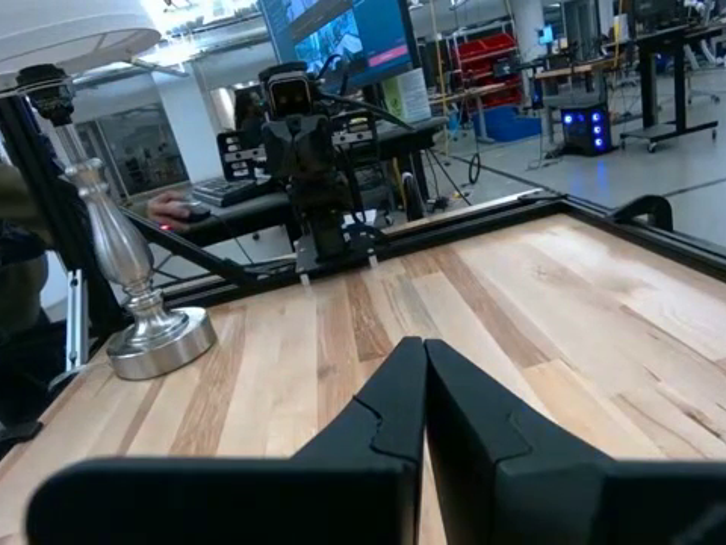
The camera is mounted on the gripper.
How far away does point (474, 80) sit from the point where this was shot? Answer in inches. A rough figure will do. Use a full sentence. Point (474, 80) has a depth from the camera of 208 in.
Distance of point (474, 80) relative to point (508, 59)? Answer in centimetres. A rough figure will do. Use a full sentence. Between point (508, 59) and point (474, 80), the distance is 41 cm.
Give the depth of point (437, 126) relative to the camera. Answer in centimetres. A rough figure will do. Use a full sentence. Along the camera's viewing axis, point (437, 126) is 125 cm out.
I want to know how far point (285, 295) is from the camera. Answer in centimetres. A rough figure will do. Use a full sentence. Measured from the camera, point (285, 295) is 73 cm away.
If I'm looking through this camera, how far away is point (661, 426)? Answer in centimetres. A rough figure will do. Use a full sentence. Along the camera's viewing axis, point (661, 426) is 32 cm out.
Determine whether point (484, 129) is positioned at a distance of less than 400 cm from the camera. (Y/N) N.
